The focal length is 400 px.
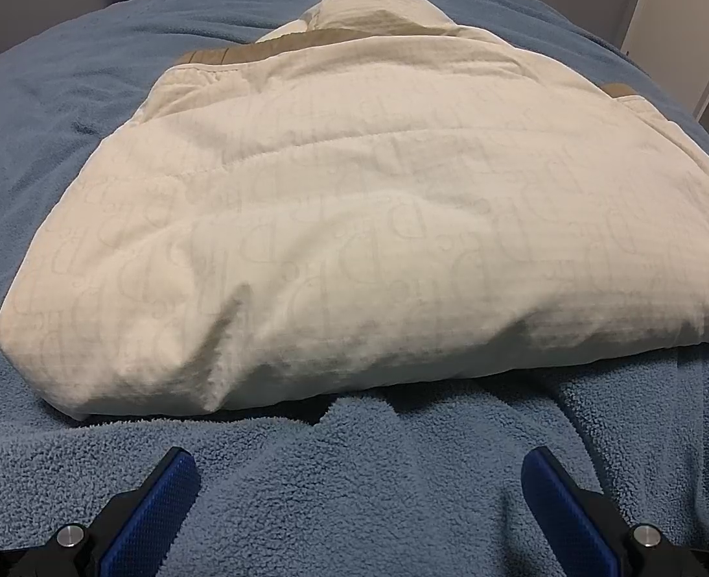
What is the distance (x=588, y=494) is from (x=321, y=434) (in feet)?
0.295

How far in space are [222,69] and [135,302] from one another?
0.771ft

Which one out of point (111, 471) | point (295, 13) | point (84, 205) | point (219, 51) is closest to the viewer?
point (111, 471)

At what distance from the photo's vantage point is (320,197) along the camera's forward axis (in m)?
0.158

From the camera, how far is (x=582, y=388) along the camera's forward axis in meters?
0.153

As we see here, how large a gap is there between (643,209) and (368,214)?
0.140m

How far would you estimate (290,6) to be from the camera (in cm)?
54.8

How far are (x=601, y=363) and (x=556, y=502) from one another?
10.2 centimetres

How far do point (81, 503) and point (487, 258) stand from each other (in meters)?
0.177

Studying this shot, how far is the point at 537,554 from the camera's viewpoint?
0.357 ft

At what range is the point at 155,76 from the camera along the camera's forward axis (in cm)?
39.5

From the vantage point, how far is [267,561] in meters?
0.102

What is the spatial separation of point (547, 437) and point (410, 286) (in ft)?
0.287

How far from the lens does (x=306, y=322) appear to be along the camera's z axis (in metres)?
0.132

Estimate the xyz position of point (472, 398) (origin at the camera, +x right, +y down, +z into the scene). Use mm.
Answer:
(48, 44, 153)

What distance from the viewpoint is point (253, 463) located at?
0.420 feet

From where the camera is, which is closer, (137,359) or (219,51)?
(137,359)

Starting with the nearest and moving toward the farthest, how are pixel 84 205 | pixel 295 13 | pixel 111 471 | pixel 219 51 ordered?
pixel 111 471 → pixel 84 205 → pixel 219 51 → pixel 295 13

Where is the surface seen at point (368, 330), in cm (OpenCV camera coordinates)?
(0.5, 1.4, 13.3)

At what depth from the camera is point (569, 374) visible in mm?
157

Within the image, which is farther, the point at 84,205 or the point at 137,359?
the point at 84,205

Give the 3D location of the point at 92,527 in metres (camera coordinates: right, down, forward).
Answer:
(-0.060, 0.051, 0.063)
